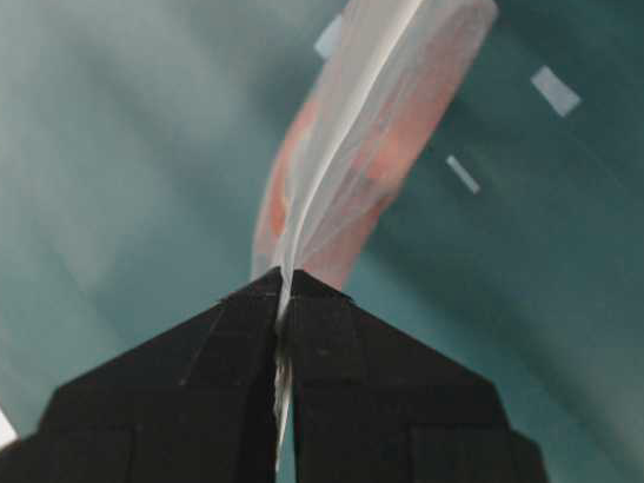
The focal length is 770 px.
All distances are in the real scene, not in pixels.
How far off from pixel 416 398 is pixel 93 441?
0.04 m

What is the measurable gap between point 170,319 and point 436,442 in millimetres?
322

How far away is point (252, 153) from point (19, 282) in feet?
0.59

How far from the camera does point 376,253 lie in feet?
1.07

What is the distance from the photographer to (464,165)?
0.995ft

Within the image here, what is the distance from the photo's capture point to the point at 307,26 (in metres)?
0.32

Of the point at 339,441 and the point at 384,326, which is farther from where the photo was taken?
the point at 384,326

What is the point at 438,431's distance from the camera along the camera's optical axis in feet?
0.26

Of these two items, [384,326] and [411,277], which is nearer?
[384,326]

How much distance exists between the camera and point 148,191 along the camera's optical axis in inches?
14.93

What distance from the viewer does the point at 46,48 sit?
15.49 inches

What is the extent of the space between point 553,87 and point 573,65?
0.01 meters

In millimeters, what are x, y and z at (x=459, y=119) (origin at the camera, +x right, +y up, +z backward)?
(54, 47, -301)

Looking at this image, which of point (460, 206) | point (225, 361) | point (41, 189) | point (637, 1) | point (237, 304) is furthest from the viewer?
point (41, 189)

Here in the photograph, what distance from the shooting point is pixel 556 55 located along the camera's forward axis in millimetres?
281

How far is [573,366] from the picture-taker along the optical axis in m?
0.30

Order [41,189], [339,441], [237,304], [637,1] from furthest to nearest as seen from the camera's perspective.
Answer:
1. [41,189]
2. [637,1]
3. [237,304]
4. [339,441]

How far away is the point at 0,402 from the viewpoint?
46.3cm

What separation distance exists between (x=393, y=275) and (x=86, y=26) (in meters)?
0.20

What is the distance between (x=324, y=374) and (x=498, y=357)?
23.0cm

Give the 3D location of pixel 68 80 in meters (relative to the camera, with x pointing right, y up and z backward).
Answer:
(-0.130, 0.082, -0.391)

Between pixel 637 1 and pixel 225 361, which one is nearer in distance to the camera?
pixel 225 361

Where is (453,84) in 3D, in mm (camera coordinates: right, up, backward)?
(50, 60, -294)
